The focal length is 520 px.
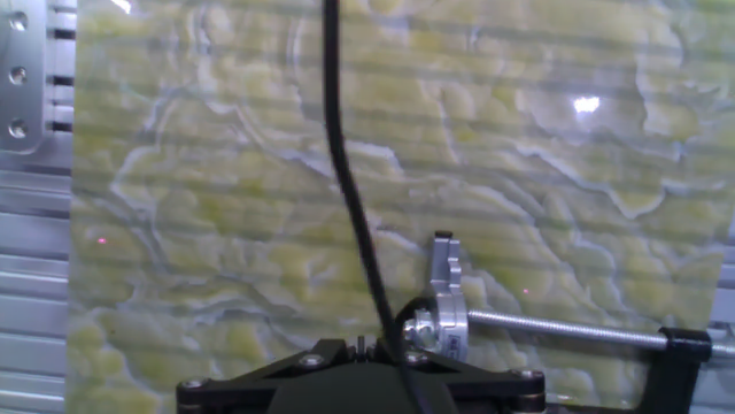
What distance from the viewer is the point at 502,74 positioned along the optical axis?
0.46 meters

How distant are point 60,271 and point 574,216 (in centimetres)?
48.4

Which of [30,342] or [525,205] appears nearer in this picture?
[525,205]

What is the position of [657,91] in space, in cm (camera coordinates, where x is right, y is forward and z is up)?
(25.1, 45.7, 9.7)

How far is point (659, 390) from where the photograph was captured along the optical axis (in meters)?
0.49

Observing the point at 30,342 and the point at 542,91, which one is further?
the point at 30,342

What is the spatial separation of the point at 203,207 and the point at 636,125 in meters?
0.40

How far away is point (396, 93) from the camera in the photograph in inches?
18.22

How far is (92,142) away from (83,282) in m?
0.13

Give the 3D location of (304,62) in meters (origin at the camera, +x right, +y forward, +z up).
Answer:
(-0.059, 0.461, 0.124)

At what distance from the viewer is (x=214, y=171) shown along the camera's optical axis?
0.48 metres

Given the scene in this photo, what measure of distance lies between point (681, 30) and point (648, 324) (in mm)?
266

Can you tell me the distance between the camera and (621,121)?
0.46 metres

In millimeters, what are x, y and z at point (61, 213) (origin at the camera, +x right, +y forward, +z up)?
(-288, 485, -10)

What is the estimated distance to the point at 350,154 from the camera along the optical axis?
0.47 m

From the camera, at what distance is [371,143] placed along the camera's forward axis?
0.47 metres

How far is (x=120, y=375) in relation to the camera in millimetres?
510

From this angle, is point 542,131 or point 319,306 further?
point 319,306

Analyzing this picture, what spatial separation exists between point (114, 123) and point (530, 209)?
0.39 metres

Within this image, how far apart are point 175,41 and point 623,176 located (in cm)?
41.7

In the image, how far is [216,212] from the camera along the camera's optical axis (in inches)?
18.99
